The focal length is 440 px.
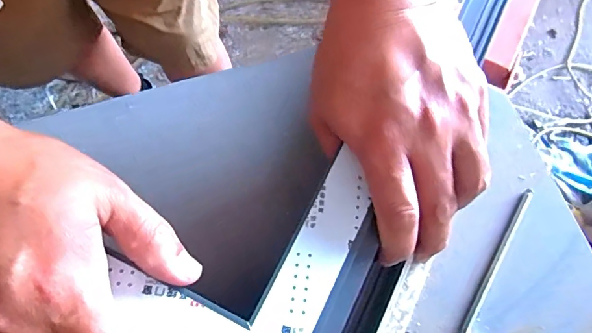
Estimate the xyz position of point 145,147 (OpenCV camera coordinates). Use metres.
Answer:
(-0.119, -0.015, 0.349)

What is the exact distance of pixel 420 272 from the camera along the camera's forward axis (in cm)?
31.0

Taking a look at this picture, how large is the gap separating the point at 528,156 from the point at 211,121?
0.818ft

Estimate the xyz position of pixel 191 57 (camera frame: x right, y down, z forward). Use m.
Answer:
(-0.174, -0.181, 0.730)

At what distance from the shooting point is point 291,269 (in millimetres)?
254

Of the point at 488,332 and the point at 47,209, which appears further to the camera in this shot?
the point at 488,332

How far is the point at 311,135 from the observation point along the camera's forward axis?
305 millimetres

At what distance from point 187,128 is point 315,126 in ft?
0.356

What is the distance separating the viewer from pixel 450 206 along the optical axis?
0.266 m

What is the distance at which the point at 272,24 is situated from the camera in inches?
51.76

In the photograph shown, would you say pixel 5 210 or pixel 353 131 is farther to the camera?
pixel 353 131

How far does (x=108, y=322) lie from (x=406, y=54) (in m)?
0.213

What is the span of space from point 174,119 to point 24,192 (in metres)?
0.152

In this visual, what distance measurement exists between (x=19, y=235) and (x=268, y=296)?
0.421 ft

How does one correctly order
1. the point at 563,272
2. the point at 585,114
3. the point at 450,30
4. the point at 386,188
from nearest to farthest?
the point at 386,188, the point at 450,30, the point at 563,272, the point at 585,114

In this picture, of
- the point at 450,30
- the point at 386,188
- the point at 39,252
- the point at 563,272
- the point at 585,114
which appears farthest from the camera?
the point at 585,114

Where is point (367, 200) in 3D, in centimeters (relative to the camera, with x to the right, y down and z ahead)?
(4.3, 2.0, 26.6)

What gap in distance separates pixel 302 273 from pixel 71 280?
0.119 meters

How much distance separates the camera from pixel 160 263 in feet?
0.773

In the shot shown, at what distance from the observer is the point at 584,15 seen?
1360mm

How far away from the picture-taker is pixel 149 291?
243 millimetres

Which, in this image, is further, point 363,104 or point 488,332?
point 488,332

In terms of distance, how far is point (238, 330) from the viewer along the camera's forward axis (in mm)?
239
